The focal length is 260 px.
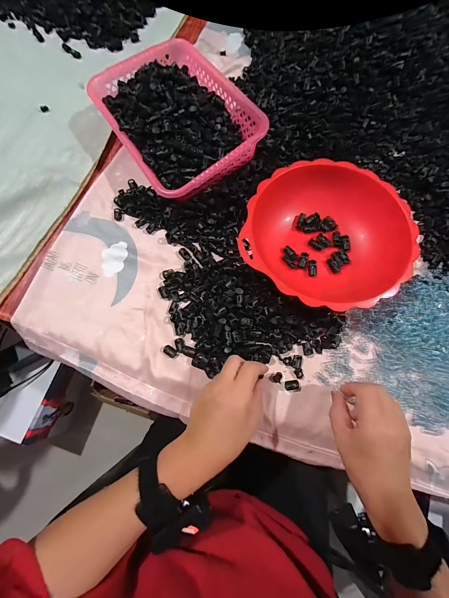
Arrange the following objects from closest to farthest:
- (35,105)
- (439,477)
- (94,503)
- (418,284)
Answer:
(94,503) < (439,477) < (418,284) < (35,105)

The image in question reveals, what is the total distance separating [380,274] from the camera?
15.59 inches

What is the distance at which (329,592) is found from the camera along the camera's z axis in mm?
327

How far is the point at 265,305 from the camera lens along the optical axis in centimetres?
38.2

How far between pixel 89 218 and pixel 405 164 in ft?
1.953

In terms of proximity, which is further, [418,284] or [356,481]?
[418,284]

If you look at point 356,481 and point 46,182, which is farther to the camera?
point 46,182

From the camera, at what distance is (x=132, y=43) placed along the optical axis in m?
0.602

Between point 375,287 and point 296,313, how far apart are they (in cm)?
12.6

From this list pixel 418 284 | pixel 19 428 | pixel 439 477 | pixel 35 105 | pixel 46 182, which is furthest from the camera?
pixel 19 428

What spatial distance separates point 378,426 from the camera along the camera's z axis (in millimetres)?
285

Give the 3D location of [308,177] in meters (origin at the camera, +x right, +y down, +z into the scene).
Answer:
(0.140, -0.203, 0.425)

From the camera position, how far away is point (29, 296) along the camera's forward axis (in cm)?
41.8

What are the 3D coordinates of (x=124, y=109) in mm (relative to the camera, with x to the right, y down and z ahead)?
(-174, -332, 446)

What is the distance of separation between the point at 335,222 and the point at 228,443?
389 millimetres

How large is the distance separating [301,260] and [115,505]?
1.323 feet

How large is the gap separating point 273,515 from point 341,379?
0.757ft

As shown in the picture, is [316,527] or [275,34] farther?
[275,34]

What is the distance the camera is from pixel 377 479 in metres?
0.273

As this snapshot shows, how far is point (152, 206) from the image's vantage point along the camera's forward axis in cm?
45.1

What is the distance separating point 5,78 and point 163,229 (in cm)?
51.7

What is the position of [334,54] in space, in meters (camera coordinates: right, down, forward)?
(0.201, -0.446, 0.464)

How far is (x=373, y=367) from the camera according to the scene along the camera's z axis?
15.13 inches
